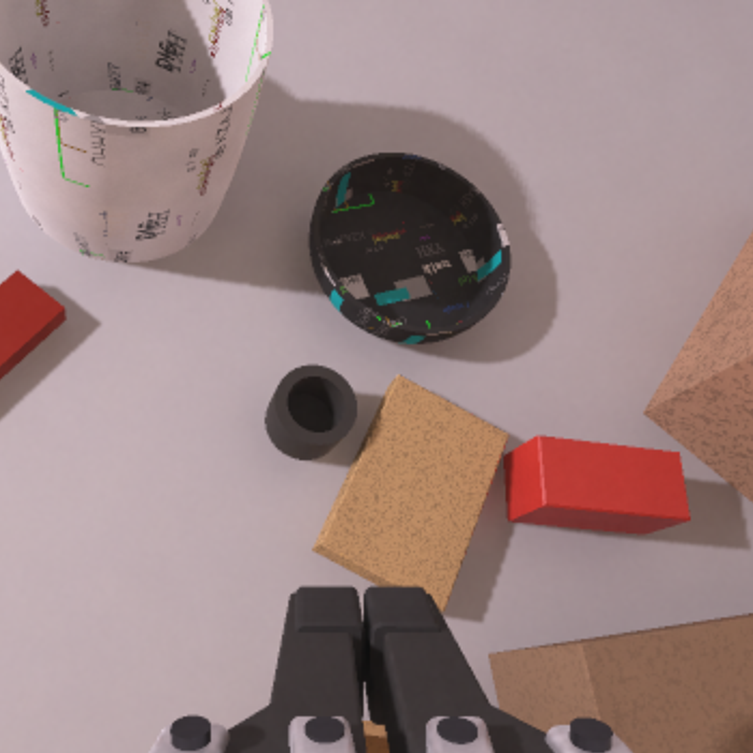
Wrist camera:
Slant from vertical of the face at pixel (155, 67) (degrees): 6
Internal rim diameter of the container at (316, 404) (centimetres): 2
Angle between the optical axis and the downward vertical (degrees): 29
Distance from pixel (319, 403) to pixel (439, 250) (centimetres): 10
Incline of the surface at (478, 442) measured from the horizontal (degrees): 0
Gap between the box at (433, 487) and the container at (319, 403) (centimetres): 1
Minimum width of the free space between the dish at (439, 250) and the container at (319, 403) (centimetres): 3
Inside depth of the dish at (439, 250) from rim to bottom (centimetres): 2
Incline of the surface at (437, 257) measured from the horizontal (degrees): 0
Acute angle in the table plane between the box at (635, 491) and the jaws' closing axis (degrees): 2
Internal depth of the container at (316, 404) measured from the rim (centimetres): 2
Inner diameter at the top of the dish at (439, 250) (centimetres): 8
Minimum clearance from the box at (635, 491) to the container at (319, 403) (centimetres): 7
